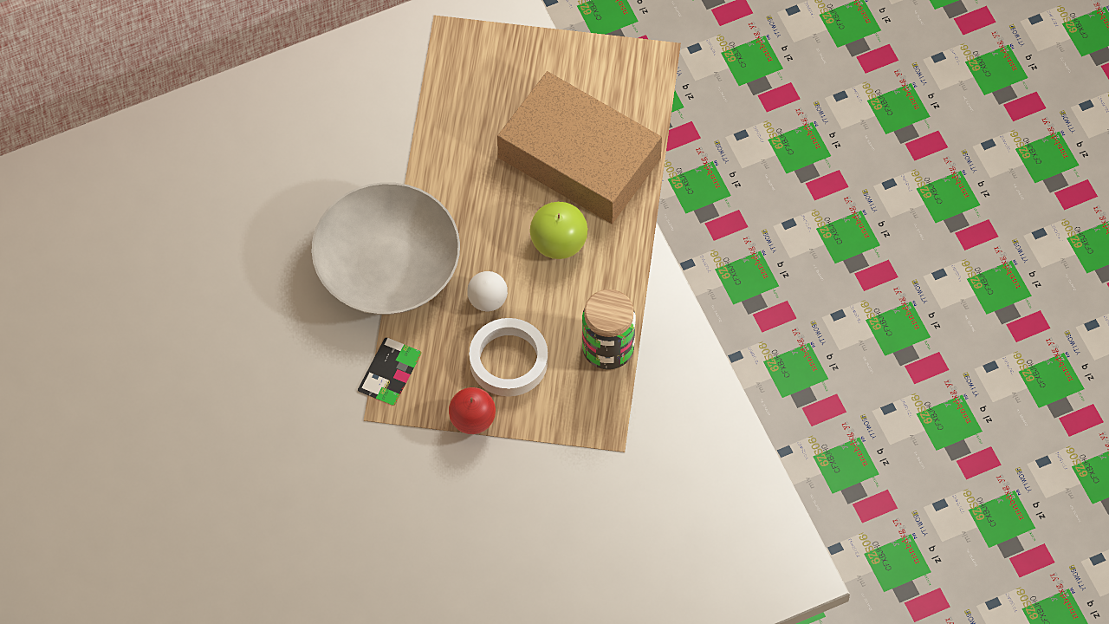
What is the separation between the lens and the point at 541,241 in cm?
474.6

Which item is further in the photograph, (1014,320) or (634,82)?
(1014,320)

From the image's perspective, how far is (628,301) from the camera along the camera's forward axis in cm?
464.1

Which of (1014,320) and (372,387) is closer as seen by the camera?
(372,387)

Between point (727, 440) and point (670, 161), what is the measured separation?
3.479 feet

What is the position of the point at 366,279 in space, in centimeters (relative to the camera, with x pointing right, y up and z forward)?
(-24.9, 4.3, 477.5)

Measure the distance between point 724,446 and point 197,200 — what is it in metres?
0.789

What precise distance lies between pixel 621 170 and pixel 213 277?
1.838 feet

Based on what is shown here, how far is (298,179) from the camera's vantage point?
4849 millimetres

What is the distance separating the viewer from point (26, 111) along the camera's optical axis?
16.262 feet

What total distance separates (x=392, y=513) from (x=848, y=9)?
5.016ft

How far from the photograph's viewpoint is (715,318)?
5.531 meters

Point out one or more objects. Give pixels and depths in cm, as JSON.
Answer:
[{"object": "card", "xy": [389, 371], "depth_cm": 471.8}, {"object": "bowl", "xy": [385, 248], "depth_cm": 479.6}]

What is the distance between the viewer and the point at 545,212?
4.749m

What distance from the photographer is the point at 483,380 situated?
4.686 meters

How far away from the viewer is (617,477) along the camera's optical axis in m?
4.651

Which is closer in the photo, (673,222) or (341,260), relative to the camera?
(341,260)

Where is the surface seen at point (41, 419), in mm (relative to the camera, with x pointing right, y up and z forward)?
(-668, -140, 4690)
